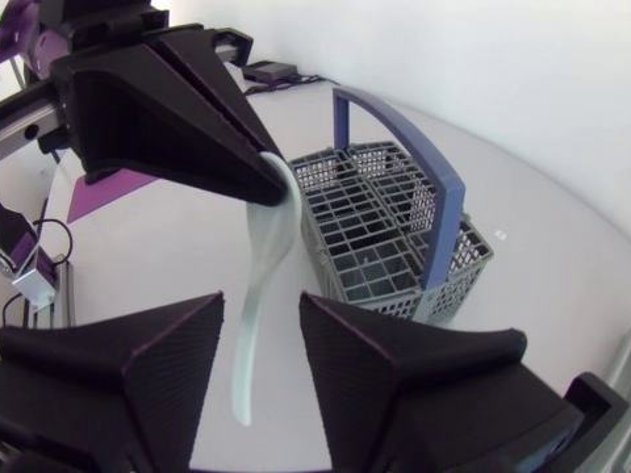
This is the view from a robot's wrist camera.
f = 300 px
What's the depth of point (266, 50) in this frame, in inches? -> 44.6
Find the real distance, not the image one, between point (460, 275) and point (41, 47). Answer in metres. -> 0.323
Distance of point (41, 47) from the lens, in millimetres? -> 74
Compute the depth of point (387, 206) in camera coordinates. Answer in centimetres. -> 29.0
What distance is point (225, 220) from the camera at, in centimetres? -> 48.0
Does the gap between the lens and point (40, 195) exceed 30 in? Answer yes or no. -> yes
